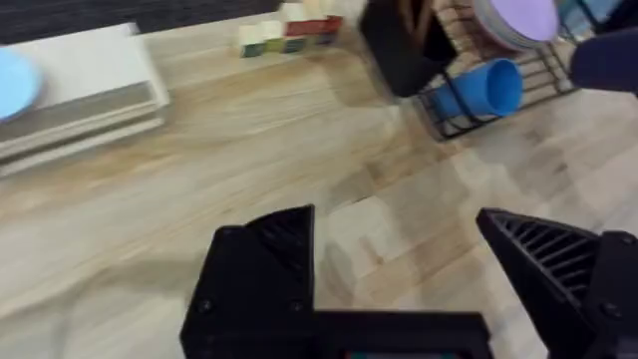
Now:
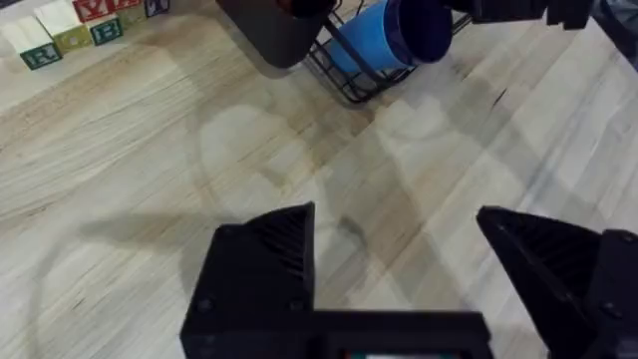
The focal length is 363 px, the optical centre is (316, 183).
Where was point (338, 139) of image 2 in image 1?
[425, 160]
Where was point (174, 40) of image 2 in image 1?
[329, 62]
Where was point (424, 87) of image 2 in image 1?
[499, 143]
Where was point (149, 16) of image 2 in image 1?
[317, 43]
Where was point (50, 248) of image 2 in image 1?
[223, 168]
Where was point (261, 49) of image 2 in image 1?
[390, 80]
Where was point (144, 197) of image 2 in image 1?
[286, 156]
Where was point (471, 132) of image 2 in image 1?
[531, 188]
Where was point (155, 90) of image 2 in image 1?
[309, 90]
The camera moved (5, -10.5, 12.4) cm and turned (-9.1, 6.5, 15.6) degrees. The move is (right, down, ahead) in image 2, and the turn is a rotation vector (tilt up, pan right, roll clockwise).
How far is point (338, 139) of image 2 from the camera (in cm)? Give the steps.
Same point in image 1: (425, 160)
Lens distortion: small
Without the rotation = (425, 160) rotated by (9.1, -6.5, -15.6) degrees = (366, 80)
Disparity in y = 80 − 139 = -59 px
Pixels from centre = 80 − 183 = -103 px
Depth = (focal length × move down − pixels from centre × move ahead) ÷ disparity = (363 × (-10.5) − (-103) × 12.4) ÷ (-59) = (-3811.5 − (-1277.2)) ÷ (-59) = -2534.3 ÷ (-59) = 43.0 cm
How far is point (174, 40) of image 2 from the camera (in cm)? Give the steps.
Same point in image 1: (329, 62)
Lens distortion: small
Without the rotation = (329, 62) rotated by (9.1, -6.5, -15.6) degrees = (244, 0)
Disparity in x = 244 − 174 = 70 px
Pixels from centre = 244 − 316 = -72 px
Depth = (focal length × move right − pixels from centre × move ahead) ÷ disparity = (363 × 5 − (-72) × 12.4) ÷ 70 = (1815 − (-892.8)) ÷ 70 = 2707.8 ÷ 70 = 38.7 cm
